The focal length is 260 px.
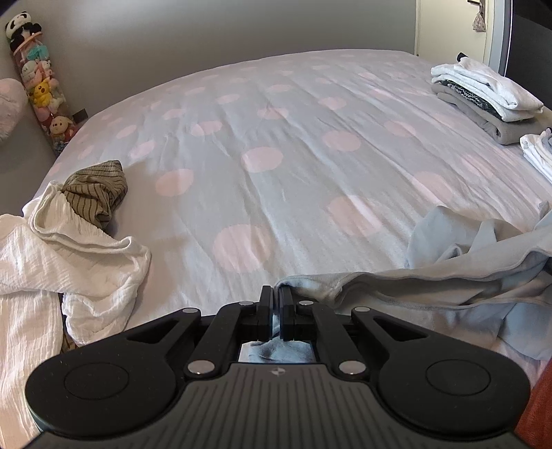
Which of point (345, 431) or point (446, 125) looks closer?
point (345, 431)

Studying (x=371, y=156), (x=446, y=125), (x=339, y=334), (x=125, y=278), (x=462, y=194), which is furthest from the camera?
(x=446, y=125)

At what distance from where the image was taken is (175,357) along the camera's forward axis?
67 mm

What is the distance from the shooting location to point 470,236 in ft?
0.707

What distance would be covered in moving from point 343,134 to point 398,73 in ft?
1.834

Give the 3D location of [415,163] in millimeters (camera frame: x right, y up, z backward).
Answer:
(230, 114, -377)

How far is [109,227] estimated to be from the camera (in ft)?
1.151

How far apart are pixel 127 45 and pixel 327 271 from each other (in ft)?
6.409

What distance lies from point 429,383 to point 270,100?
64.4 centimetres

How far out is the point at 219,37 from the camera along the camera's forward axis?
1389 mm

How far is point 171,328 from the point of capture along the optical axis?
0.086 meters

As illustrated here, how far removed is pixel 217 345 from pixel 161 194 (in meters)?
0.368

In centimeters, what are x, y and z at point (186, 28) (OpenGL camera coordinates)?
(-62.7, 138.2, -127.1)

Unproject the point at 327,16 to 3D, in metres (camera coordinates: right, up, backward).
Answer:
(0.377, 1.636, -1.423)

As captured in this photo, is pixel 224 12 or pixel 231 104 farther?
pixel 224 12

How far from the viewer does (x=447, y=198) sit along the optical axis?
1.055ft

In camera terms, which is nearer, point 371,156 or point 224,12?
point 371,156

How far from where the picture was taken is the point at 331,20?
1.455 metres

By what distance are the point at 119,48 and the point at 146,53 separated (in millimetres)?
217

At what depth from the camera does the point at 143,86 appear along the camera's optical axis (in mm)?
1467

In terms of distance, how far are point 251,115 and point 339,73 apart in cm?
41.4

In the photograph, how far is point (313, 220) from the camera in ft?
1.044

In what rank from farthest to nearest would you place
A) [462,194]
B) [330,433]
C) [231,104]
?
[231,104]
[462,194]
[330,433]
